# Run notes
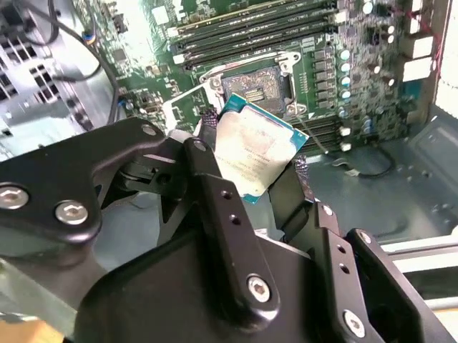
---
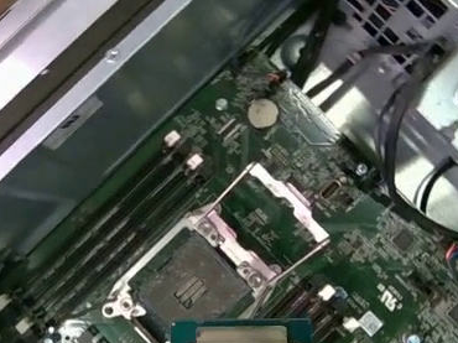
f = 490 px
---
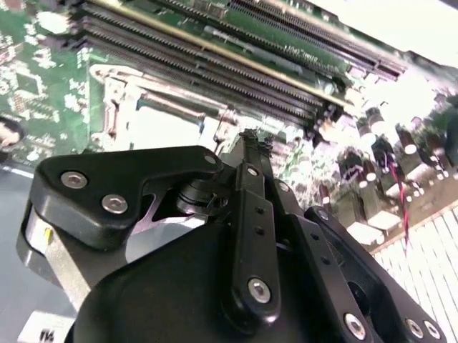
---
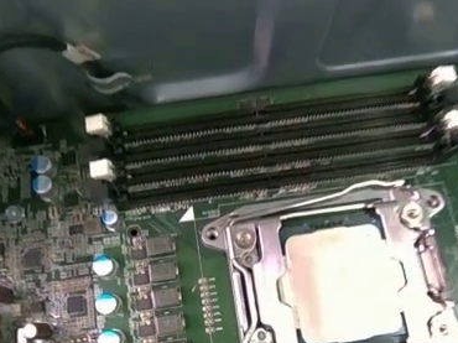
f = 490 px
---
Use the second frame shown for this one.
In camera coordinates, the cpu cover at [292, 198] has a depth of 0.321 m.
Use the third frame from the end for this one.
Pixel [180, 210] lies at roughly 0.318 m from the camera.
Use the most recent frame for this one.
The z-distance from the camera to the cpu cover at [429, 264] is 0.195 m.
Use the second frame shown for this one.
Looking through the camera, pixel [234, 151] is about 0.325 m away.
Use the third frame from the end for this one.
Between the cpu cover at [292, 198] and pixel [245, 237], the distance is 0.039 m.
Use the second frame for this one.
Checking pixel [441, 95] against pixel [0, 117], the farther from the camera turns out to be pixel [441, 95].
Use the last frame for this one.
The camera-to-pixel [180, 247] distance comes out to 0.201 m.
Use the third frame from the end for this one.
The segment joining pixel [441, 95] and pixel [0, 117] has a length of 0.201 m.
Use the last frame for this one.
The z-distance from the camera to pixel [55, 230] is 0.203 m.
